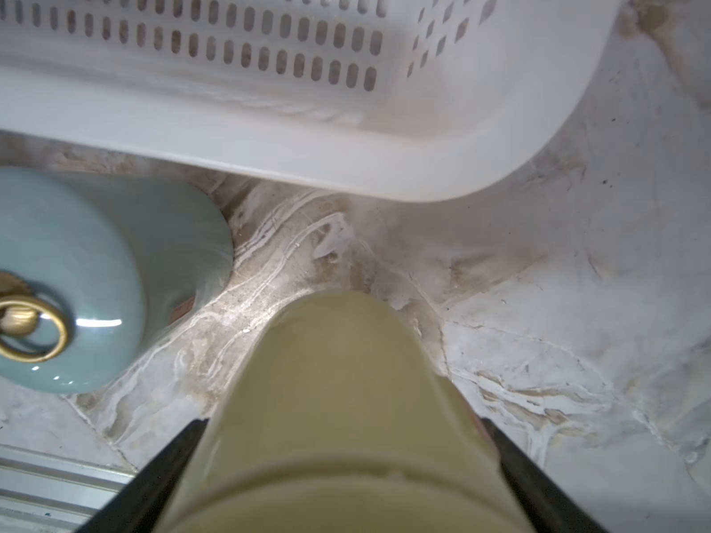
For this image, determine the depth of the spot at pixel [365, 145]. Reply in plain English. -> The depth is 7.0 cm.
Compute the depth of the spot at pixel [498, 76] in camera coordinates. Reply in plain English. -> Estimated at 7.5 cm.
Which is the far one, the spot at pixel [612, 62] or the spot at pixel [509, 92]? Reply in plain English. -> I think the spot at pixel [612, 62].
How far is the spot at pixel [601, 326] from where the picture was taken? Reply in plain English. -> Close to 19.0 cm.
